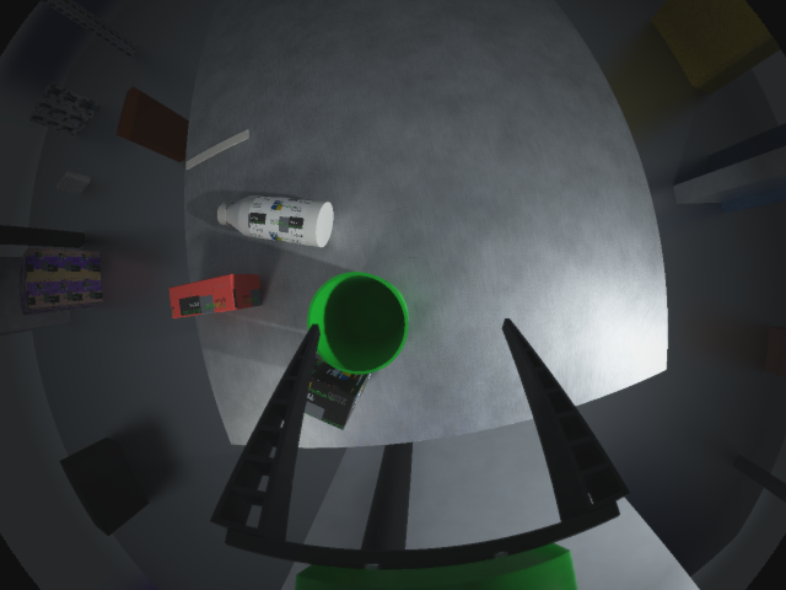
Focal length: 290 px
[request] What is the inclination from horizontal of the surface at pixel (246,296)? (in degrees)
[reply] 90
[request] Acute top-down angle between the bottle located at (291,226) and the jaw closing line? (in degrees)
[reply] 12
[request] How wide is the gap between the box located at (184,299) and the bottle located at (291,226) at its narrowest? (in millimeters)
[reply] 45
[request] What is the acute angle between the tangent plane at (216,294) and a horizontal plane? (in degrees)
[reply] 0
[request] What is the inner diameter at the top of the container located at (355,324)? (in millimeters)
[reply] 80
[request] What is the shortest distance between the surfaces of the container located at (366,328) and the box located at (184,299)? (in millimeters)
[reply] 106
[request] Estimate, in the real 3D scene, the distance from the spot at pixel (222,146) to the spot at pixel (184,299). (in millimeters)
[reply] 231
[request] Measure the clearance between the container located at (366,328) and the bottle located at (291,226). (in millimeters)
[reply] 53
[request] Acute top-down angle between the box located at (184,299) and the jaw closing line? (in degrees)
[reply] 6
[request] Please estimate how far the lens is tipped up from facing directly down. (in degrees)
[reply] 6
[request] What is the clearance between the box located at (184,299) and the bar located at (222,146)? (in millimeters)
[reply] 195
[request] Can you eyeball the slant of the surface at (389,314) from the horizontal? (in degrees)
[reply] 0
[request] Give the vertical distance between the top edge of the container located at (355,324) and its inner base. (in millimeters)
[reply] 94
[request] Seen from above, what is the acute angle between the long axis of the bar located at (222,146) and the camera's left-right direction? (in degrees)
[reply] 12
